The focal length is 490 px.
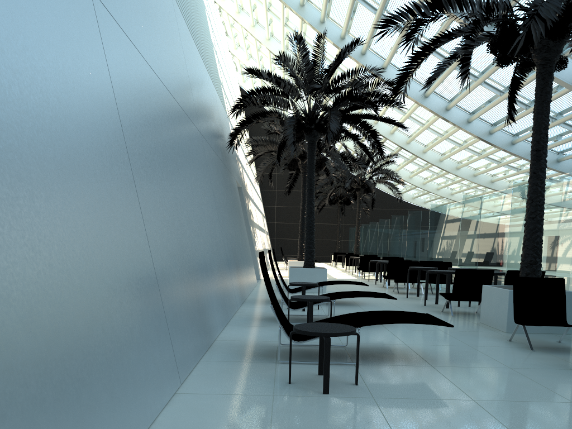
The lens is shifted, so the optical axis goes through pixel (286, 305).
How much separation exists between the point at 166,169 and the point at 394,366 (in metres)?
3.23

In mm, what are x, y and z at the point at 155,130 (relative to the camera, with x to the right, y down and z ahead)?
(-1380, -1835, 5131)

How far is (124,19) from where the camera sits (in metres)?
4.75

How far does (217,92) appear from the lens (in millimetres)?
14334

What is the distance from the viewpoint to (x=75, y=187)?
2796 millimetres

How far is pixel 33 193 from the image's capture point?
229 centimetres

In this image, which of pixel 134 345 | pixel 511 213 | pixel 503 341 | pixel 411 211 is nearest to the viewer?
pixel 134 345

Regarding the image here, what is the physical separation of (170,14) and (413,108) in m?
14.6

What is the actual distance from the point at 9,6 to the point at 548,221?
31.2 ft

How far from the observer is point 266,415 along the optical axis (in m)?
3.51

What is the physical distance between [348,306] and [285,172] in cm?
2899

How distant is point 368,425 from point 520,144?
62.0 feet

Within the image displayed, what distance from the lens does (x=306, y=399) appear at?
392cm

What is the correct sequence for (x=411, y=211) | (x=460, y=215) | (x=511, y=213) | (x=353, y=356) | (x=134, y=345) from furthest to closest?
(x=411, y=211), (x=460, y=215), (x=511, y=213), (x=353, y=356), (x=134, y=345)

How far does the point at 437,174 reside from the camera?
27909 mm

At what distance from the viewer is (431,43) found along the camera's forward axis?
8095mm

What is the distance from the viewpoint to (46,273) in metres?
2.26

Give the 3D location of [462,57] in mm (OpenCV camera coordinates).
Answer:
(2423, -3408, 6696)

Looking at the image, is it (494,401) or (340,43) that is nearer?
(494,401)

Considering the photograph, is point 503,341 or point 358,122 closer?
point 503,341

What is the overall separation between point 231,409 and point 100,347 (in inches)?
48.8

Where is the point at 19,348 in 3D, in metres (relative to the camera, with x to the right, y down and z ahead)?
(-1.06, 0.17, 1.94)

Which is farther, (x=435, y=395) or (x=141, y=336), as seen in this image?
(x=435, y=395)
